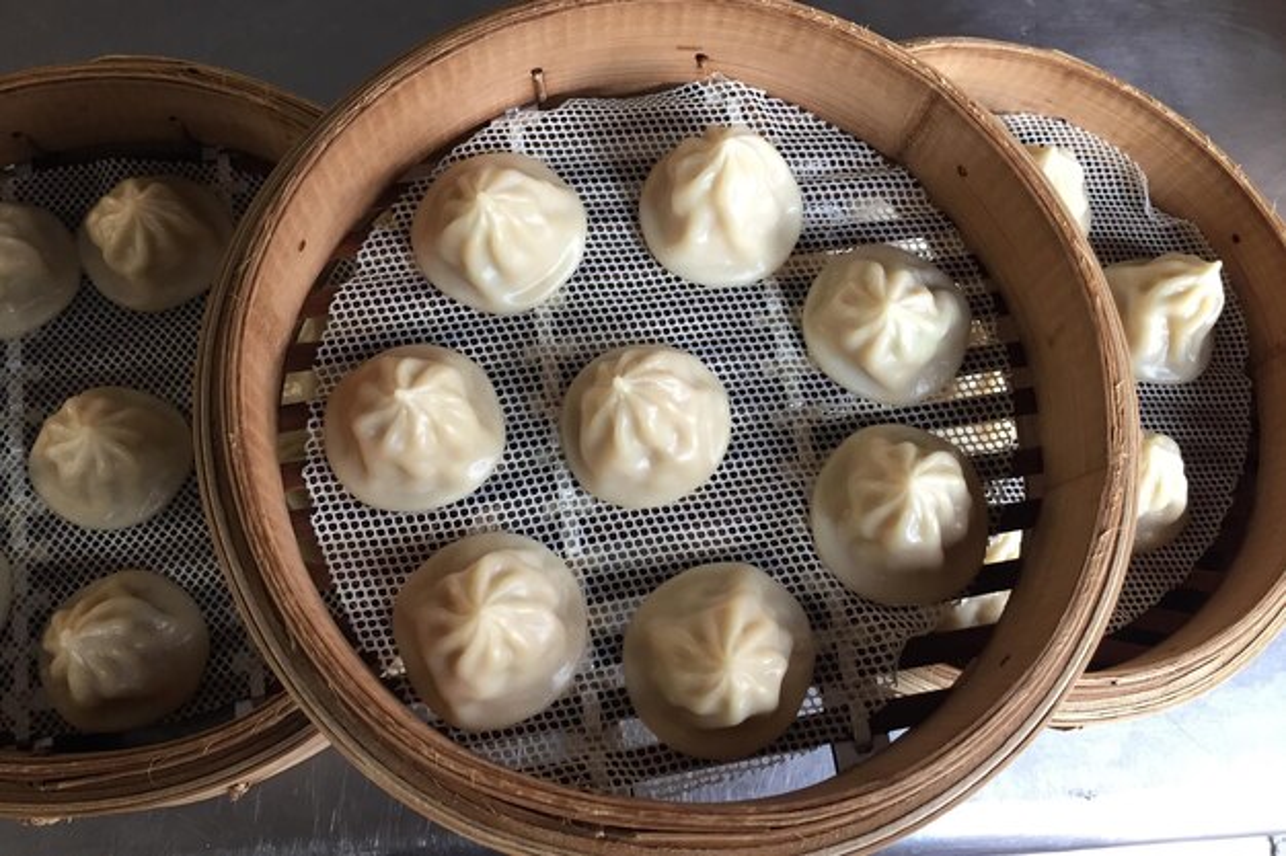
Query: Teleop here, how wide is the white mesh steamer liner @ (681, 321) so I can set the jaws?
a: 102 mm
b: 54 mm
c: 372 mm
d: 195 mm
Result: d: 195 mm
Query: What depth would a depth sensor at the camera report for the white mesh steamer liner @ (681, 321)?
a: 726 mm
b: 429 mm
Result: b: 429 mm
